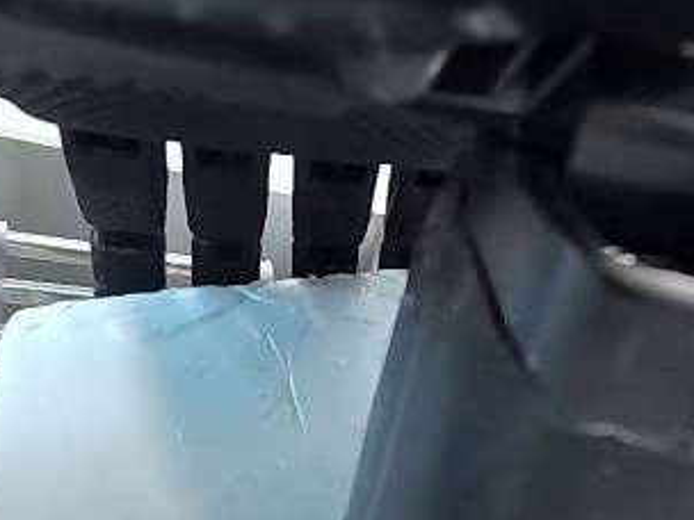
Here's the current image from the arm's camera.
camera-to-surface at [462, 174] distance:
0.062 m
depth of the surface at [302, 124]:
0.089 m
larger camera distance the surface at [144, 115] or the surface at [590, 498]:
the surface at [144, 115]
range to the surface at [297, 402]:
0.103 m
